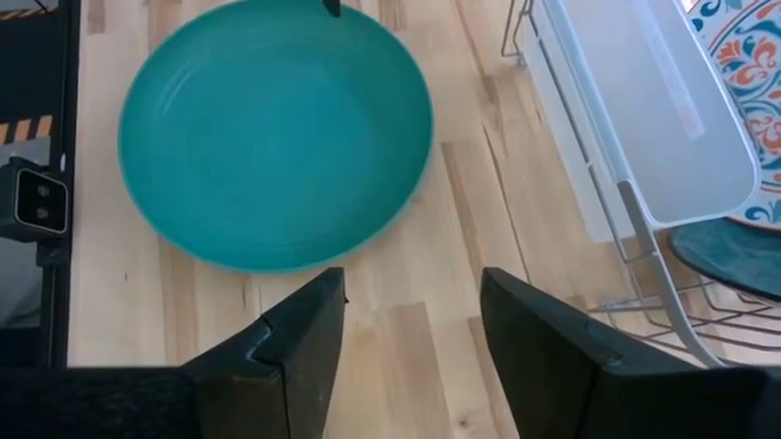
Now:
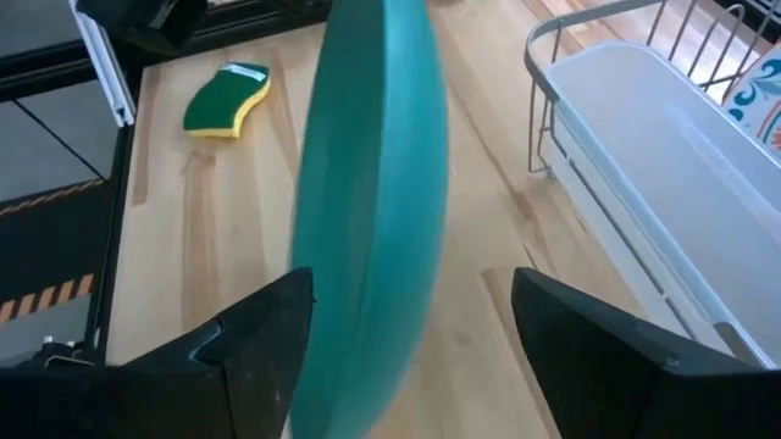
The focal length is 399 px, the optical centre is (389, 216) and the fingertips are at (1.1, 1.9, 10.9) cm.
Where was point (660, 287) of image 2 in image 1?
[587, 157]
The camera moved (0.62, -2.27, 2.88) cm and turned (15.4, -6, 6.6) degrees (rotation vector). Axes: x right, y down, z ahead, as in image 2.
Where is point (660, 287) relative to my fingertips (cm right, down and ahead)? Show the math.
Match in image 1: (587, 157)
Lens distortion: small
Corrected for the turn = (587, 157) rotated by (-15.4, 6, -6.6) degrees = (637, 238)
Shift in y = 238 - 287 = -49 px
Pixels from centre = 238 - 216 = 22 px
Depth = (focal length × move down - pixels from centre × move ahead) / shift = (399 × (-2.27) - 22 × 2.88) / (-49) = (-905.73 - 63.36) / (-49) = -969.09 / (-49) = 19.8 cm
Right of the camera ≈ 13.7 cm
Down from the camera ≈ 3.6 cm
From the fingertips = (right, down, depth) - fingertips = (13.7, 3.6, 19.8) - (1.1, 1.9, 10.9) = (12.6, 1.7, 8.9) cm
Between the fingers? no
